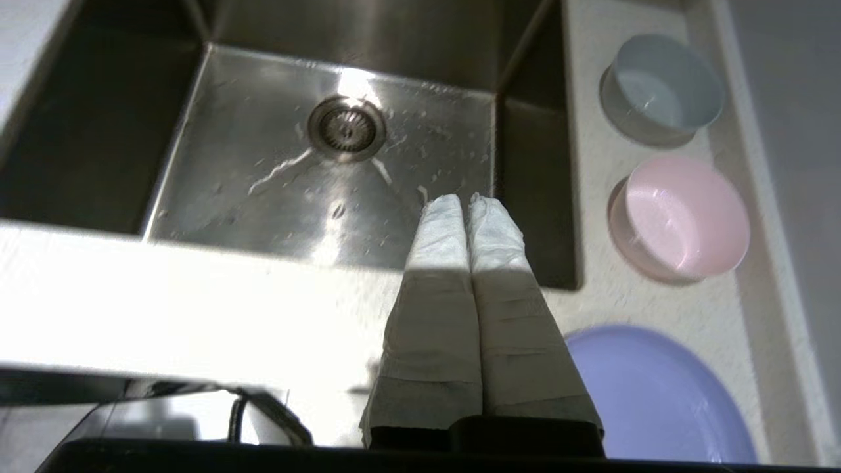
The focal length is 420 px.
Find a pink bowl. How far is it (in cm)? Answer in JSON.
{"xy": [679, 217], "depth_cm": 42.9}
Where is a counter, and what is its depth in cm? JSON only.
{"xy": [604, 163], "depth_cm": 44.2}
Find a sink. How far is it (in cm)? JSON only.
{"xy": [263, 184], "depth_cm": 61.3}
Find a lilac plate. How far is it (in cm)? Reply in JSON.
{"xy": [650, 401], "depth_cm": 35.6}
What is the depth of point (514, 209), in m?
0.58
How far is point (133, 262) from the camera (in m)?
0.32
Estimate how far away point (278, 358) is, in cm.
30.6
